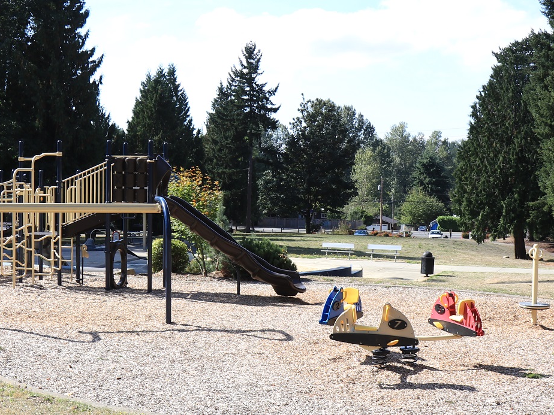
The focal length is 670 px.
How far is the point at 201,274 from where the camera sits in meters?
17.0

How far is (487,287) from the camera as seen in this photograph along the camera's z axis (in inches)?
637

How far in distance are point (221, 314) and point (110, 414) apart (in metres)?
5.30

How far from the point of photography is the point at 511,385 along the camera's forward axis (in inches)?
283

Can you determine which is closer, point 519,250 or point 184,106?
point 519,250

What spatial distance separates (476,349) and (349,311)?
2061 millimetres

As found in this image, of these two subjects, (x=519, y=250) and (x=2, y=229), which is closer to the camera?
(x=2, y=229)

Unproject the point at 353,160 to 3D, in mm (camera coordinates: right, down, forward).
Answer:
(6704, -4247, 62980)

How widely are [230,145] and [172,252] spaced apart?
136 feet

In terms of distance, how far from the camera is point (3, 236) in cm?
1553

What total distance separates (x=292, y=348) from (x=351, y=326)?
105cm

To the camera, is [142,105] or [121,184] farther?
[142,105]

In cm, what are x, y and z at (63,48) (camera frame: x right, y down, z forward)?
(-1033, -776, 3145)

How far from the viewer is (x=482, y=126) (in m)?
33.5

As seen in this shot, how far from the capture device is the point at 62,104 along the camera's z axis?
99.0 feet

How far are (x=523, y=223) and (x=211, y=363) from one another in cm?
2728

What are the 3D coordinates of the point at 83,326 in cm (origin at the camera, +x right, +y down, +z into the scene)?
(-277, 172, 933)

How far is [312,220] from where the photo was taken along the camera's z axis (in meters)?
81.0

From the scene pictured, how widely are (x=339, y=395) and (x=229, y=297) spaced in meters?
6.70

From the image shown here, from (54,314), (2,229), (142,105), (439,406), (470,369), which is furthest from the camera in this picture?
(142,105)

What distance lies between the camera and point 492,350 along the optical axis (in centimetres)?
881

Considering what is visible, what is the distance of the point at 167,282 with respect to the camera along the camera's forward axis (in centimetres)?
954

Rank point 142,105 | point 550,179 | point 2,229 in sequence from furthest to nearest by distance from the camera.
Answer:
point 142,105
point 550,179
point 2,229
